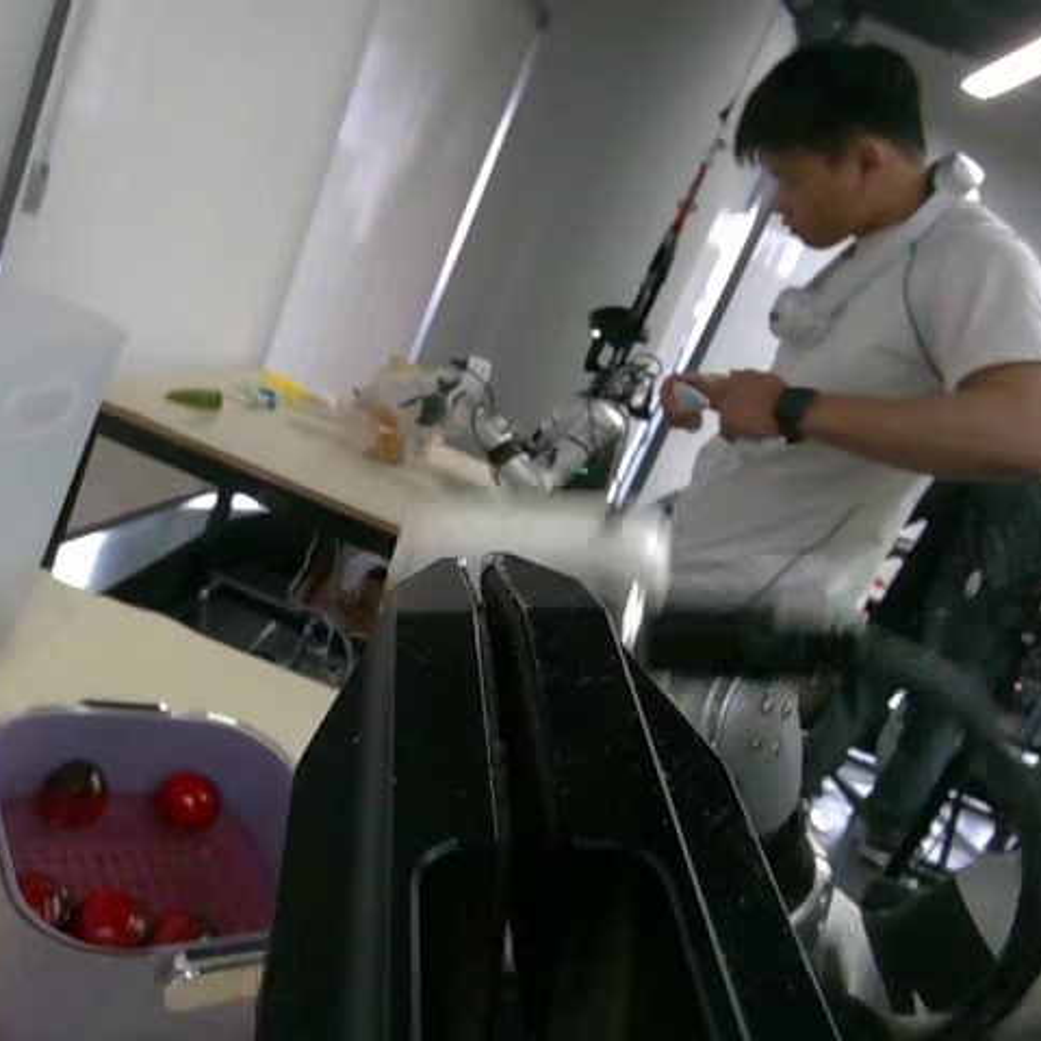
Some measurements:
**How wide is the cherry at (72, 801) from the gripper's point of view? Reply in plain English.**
Around 0.031 m, I'd say.

